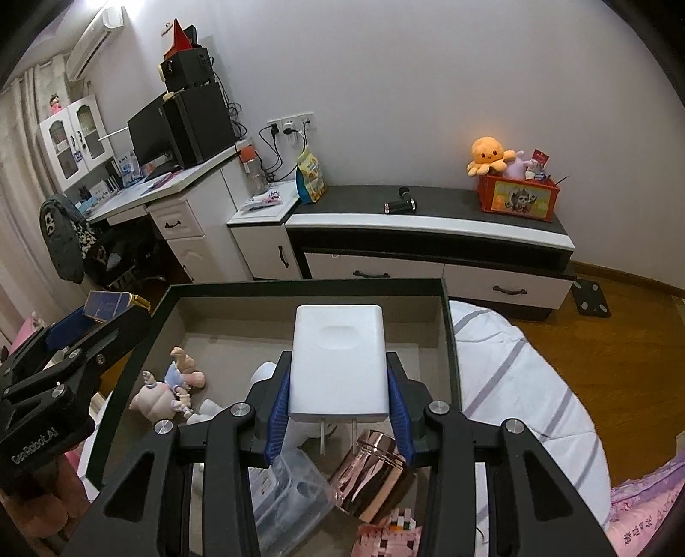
**Question:** Camera distance of pixel (338, 274) (inches)? No need to be exact. Number only.
**Answer:** 46

**Question:** Pixel (311, 297) and pixel (305, 211): distance (inches)? No need to be exact. Number only.
**Answer:** 37

**Question:** whether pixel (305, 211) is farther from the viewer than pixel (311, 297)
Return a boolean.
**Answer:** true

